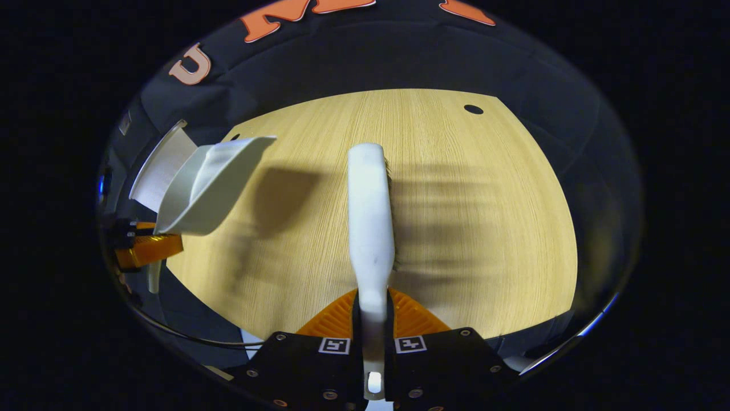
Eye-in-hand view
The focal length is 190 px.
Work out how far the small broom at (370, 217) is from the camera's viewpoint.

~11.7 cm

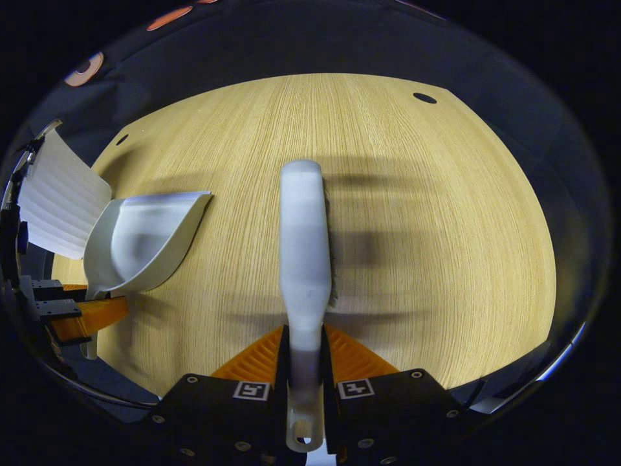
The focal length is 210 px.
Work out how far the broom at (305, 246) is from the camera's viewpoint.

~12.4 cm

